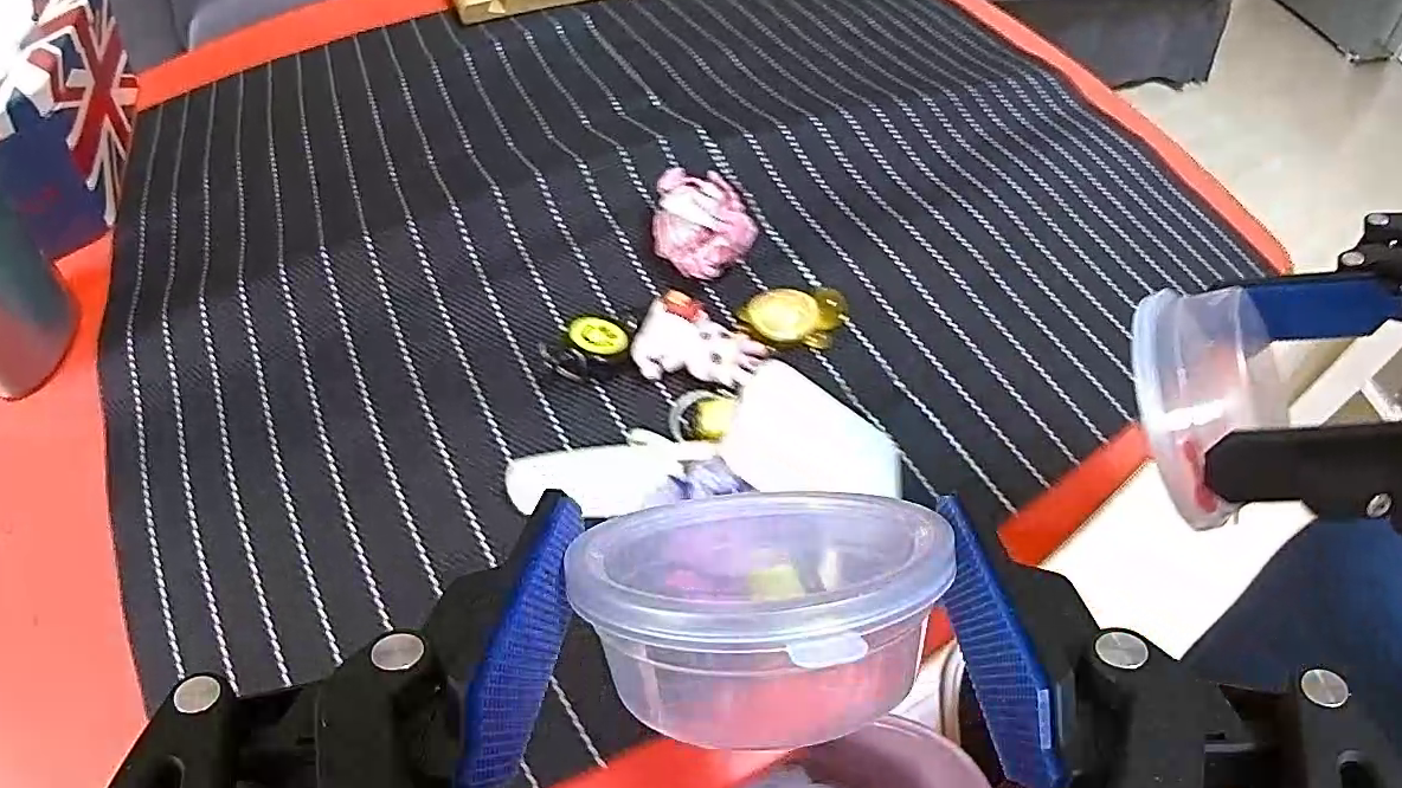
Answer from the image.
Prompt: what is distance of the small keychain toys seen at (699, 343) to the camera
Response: ~25.4 cm.

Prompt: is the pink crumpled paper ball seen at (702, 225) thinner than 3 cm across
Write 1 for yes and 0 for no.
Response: 0

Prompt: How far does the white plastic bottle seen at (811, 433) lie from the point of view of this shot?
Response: ~21.3 cm.

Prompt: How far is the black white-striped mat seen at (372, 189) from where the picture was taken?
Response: ~30.2 cm.

